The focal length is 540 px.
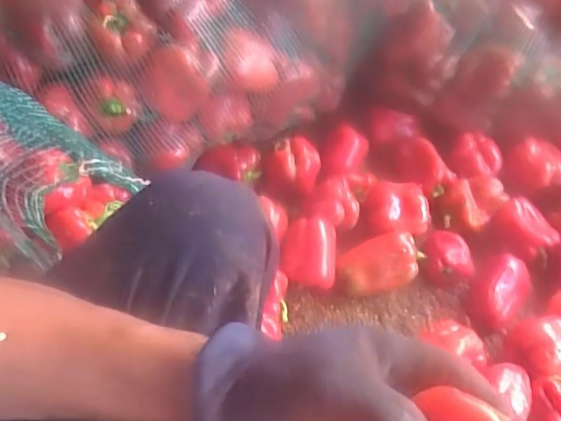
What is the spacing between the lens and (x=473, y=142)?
0.900m

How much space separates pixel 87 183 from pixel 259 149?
1.096ft

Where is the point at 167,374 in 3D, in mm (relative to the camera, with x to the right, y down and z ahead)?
(-64, 93, 303)

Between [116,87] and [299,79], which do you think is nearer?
[116,87]

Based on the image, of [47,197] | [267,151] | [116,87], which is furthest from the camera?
[267,151]

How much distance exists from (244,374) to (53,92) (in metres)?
0.653

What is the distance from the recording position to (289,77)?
33.70 inches

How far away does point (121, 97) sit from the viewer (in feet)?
2.602

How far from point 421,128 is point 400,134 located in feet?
0.129

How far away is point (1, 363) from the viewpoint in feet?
1.060

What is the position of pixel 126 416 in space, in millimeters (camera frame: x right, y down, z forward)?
(-90, 121, 316)

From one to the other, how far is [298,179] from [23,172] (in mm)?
447

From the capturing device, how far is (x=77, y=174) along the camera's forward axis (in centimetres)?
69.4

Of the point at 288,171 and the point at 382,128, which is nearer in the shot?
the point at 288,171

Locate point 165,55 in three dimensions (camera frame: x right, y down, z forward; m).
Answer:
(-0.166, -0.223, 0.780)

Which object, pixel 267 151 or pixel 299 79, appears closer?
pixel 299 79

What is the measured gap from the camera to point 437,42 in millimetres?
906

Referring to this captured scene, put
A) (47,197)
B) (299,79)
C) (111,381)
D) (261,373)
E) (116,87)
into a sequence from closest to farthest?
1. (261,373)
2. (111,381)
3. (47,197)
4. (116,87)
5. (299,79)

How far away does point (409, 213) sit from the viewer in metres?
0.809

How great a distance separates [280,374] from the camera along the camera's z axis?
26.8cm

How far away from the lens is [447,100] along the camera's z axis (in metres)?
0.949

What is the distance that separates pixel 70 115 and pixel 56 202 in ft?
0.528

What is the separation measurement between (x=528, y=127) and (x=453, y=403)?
80.2cm
